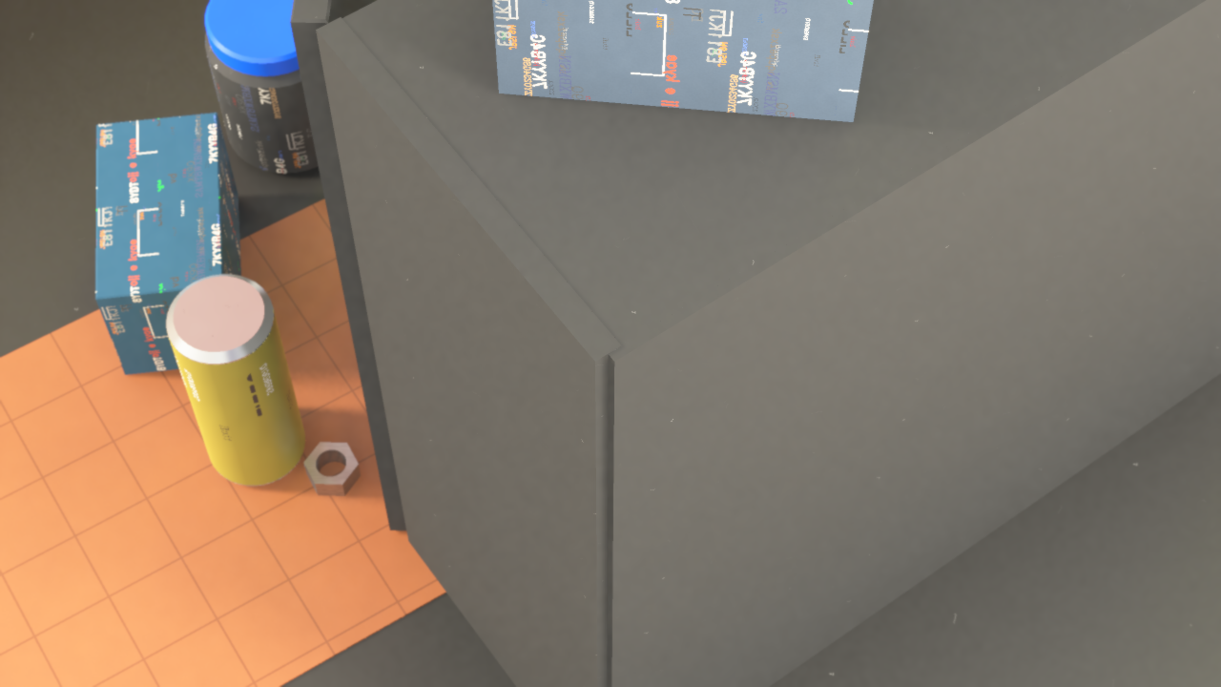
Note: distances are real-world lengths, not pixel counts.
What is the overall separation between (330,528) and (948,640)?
333mm

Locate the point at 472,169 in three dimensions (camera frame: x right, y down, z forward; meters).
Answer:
(-0.048, -0.060, 0.699)

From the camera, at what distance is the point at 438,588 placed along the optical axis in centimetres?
106.4

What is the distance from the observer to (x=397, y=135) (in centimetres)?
71.4

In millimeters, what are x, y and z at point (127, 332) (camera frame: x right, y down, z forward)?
(-263, -6, 1098)

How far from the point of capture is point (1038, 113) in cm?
72.1

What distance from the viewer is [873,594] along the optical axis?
40.57 inches

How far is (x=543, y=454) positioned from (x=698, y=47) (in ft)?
0.571

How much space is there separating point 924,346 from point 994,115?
136mm

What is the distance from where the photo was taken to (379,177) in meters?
0.762

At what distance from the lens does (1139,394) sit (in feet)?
3.496

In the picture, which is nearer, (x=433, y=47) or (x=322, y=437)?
(x=433, y=47)

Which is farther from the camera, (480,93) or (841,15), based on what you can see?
(480,93)

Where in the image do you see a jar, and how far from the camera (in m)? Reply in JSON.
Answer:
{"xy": [259, 83], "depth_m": 1.137}

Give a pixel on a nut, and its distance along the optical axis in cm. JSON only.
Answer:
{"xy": [325, 457], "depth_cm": 109.8}

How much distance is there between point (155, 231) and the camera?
1.091 m

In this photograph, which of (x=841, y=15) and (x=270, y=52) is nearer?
(x=841, y=15)

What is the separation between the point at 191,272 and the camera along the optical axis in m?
1.077

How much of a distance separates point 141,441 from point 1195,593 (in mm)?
575
